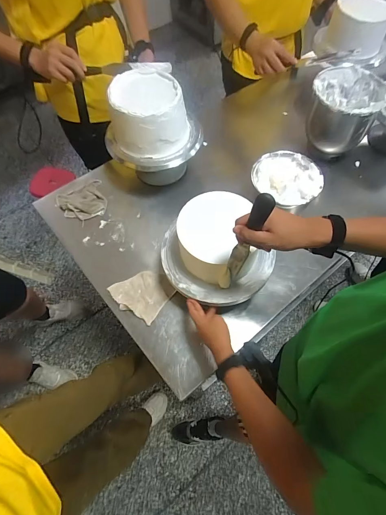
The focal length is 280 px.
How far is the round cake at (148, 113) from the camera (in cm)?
77.6
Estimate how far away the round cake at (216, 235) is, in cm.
65.6
